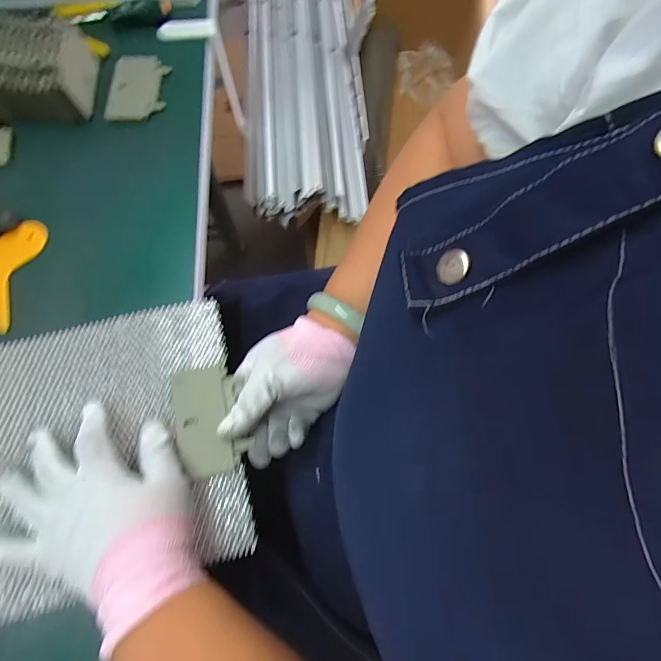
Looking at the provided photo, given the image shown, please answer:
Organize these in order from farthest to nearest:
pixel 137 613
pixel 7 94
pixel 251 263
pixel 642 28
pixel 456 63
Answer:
pixel 251 263 > pixel 456 63 > pixel 7 94 > pixel 137 613 > pixel 642 28

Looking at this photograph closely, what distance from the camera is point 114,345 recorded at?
1.108 feet

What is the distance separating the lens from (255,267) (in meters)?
1.153

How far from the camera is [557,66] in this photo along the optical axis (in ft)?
0.597

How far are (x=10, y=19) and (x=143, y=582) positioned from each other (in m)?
0.514

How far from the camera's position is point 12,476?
290mm

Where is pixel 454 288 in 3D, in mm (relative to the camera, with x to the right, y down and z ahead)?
(53, -18, 172)

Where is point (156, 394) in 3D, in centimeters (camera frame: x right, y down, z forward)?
(-14.1, 5.2, 32.6)

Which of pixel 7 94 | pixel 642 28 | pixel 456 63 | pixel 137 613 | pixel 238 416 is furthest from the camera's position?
pixel 456 63

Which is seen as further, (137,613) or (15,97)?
(15,97)

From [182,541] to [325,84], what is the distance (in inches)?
26.58

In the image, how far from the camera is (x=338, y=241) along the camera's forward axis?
0.641 metres

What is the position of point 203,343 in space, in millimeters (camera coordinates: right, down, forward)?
(-108, 11, 340)

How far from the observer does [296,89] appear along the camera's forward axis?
618 mm

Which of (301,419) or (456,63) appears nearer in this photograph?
(301,419)

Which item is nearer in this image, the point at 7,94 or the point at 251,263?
the point at 7,94

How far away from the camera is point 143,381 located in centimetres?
32.9

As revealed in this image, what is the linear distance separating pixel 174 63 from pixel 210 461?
1.499 feet

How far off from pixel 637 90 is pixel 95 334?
14.76 inches

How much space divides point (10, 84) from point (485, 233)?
46.5 centimetres

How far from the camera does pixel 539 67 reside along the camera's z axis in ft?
0.614

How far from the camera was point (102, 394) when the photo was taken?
0.326m

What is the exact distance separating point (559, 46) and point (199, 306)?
294 millimetres
